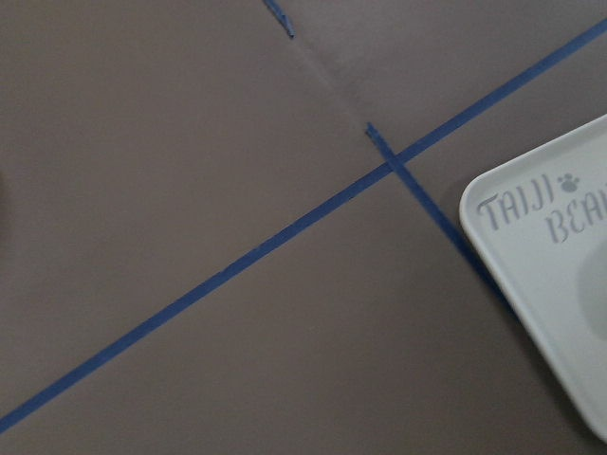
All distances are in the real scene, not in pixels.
straight-line distance point [116, 95] to point [525, 432]: 17.2 inches.
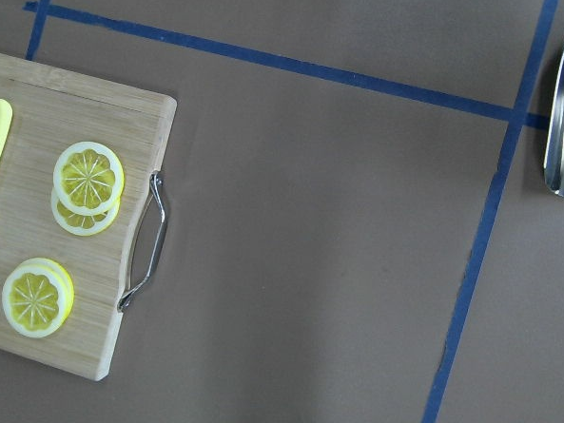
straight-line distance point [178, 201] to point [84, 355]: 5.8 inches.
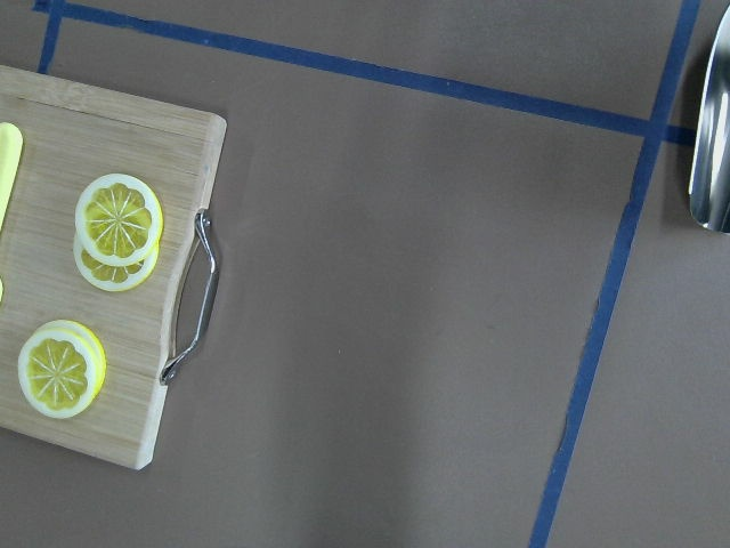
straight-line distance point [423, 492] to point [307, 53]: 11.6 inches.
